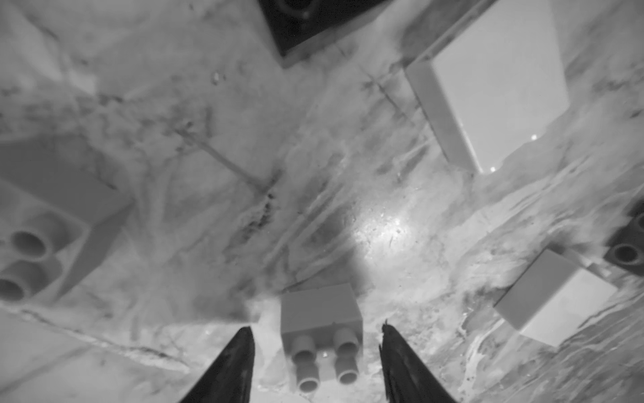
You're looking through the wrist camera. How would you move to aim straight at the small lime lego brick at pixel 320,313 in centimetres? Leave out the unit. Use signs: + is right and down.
0.1, -1.4

